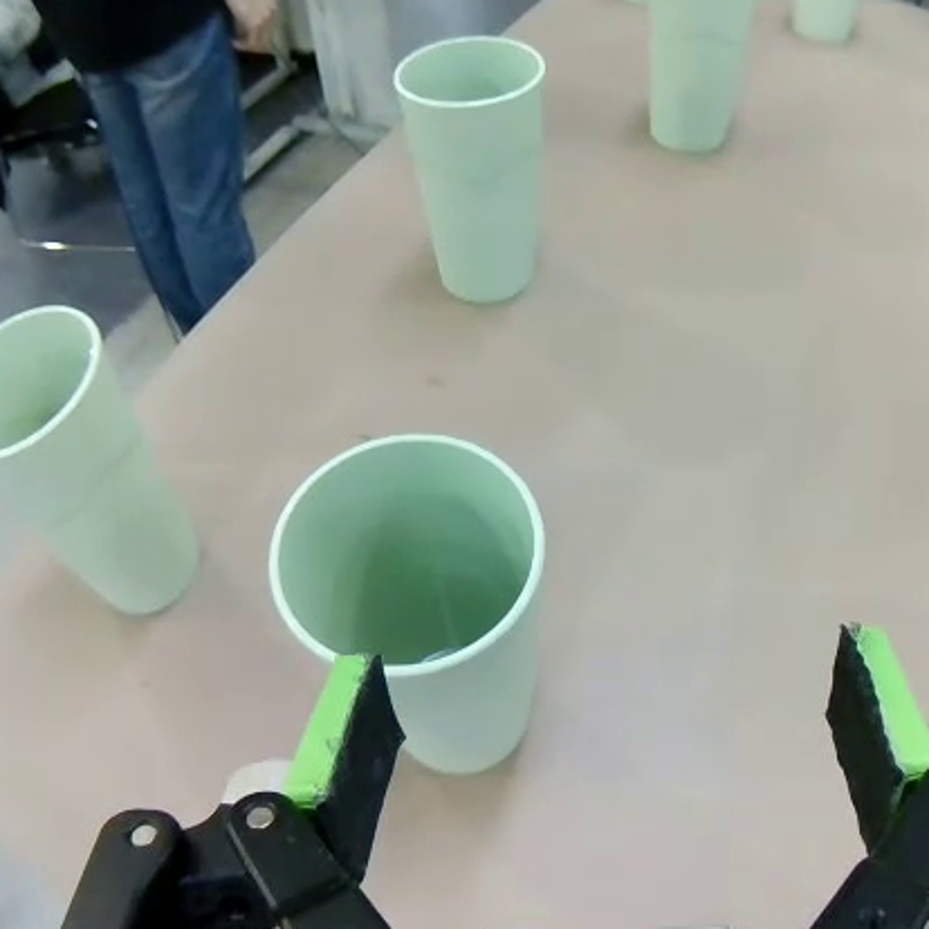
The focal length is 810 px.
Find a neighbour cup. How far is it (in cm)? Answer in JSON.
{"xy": [501, 124], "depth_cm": 43.8}
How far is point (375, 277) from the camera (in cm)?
57.1
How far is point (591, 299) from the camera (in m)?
0.553
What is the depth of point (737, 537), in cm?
43.5
